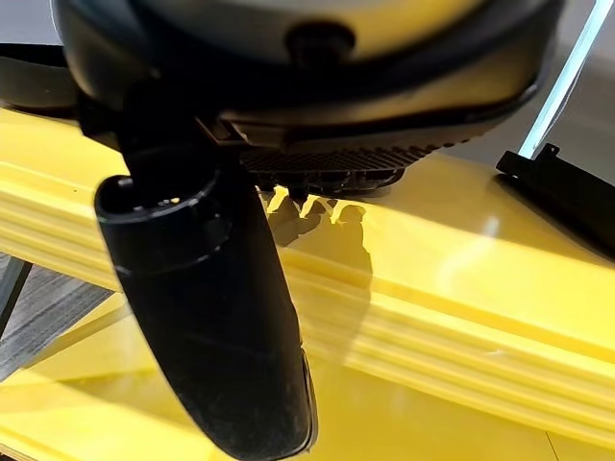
camera depth of the spot at pixel (377, 154)	7.1 cm
camera depth of the spot at pixel (191, 375)	6.7 cm
camera depth of the spot at pixel (269, 423)	7.8 cm
camera depth of the spot at pixel (181, 26)	4.4 cm
camera depth of the spot at pixel (559, 402)	12.6 cm
camera depth of the spot at pixel (19, 344)	69.5 cm
